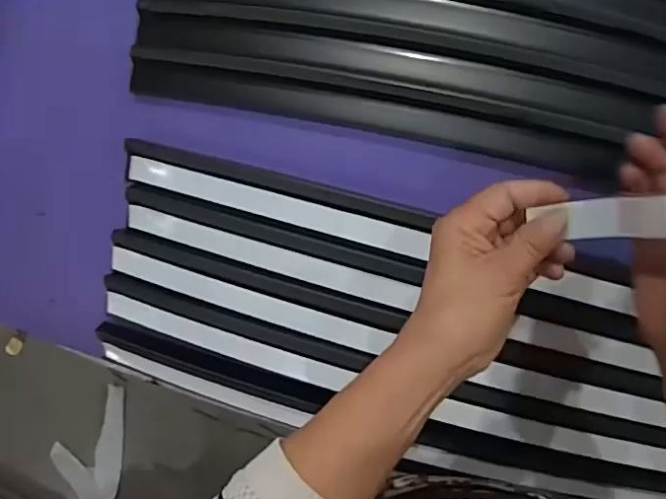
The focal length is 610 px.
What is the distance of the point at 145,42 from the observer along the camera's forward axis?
46.8cm

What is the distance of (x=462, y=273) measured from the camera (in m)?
0.301

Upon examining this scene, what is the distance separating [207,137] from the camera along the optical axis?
1.474ft

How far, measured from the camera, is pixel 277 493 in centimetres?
31.4

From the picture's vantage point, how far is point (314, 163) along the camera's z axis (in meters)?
0.426

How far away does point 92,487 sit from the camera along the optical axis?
150.0cm

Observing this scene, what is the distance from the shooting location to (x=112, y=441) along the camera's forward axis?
4.777ft

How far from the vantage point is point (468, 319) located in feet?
0.974

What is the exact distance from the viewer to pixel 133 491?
4.817 ft

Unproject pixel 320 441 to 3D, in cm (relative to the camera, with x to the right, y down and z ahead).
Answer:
(-0.8, 10.3, 31.7)

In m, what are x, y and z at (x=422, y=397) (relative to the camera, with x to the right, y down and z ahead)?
(0.045, 0.076, 0.305)
